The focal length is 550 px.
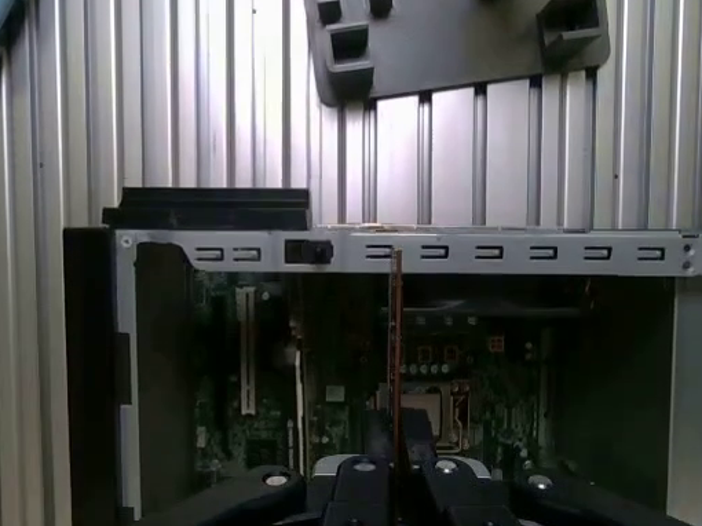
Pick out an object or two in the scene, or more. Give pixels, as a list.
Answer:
- ram (397, 327)

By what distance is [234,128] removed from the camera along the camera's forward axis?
0.38 meters

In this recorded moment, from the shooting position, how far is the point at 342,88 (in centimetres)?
36.6

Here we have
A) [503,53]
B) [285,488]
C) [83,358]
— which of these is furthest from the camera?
[503,53]

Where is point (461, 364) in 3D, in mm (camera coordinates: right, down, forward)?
(78, 71, 384)

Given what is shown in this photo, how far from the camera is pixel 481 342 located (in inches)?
15.09

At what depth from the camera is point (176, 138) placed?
383mm

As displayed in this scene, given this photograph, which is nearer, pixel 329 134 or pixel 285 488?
pixel 285 488

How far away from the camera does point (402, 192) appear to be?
0.39 meters

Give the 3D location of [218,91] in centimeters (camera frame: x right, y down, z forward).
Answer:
(-9.3, -12.0, 38.1)

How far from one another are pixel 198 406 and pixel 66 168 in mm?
194

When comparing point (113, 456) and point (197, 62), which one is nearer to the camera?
point (113, 456)

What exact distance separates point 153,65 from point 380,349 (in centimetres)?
25.5

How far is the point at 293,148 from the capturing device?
38.4cm

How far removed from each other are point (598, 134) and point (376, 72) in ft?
0.54

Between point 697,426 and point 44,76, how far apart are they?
17.54 inches

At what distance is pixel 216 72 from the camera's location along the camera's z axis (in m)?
0.38

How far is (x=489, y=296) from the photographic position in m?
0.24
